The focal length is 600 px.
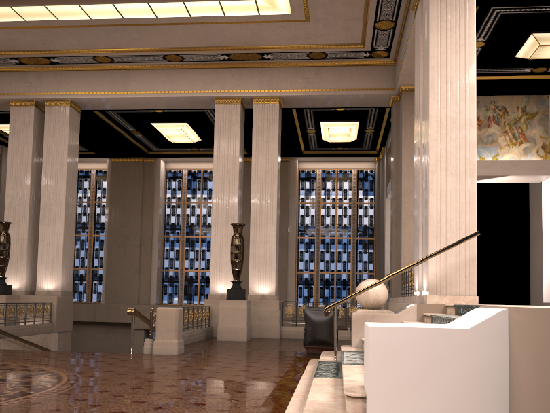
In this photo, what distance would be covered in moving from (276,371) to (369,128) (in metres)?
12.6

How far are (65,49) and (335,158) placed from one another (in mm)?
10589

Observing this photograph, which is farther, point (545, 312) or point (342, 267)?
point (342, 267)

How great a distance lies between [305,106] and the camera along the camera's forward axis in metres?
16.9

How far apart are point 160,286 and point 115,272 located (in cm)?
179

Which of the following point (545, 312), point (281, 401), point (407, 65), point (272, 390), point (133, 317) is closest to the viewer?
point (545, 312)

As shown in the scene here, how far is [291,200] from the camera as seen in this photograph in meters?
22.6

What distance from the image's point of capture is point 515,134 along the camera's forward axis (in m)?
15.5

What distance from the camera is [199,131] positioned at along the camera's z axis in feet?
66.4

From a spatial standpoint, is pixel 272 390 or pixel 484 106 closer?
pixel 272 390

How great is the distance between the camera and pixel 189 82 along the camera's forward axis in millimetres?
16360

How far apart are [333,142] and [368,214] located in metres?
3.42

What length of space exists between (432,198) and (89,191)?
1806 cm

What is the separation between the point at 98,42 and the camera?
50.6 ft

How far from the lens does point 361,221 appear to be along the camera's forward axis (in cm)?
2282

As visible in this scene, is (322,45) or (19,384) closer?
(19,384)

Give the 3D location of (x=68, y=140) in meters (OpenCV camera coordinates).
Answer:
(-5.67, -1.80, 16.67)

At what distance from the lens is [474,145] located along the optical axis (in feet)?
29.6

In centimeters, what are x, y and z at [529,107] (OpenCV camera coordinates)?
(653, -252, 1554)

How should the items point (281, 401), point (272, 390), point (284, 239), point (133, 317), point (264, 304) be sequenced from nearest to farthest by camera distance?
point (281, 401)
point (272, 390)
point (133, 317)
point (264, 304)
point (284, 239)

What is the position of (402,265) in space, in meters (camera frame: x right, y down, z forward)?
(3.12, 1.45, 14.49)

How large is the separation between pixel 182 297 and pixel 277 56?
1096 centimetres

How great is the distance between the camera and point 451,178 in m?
8.99
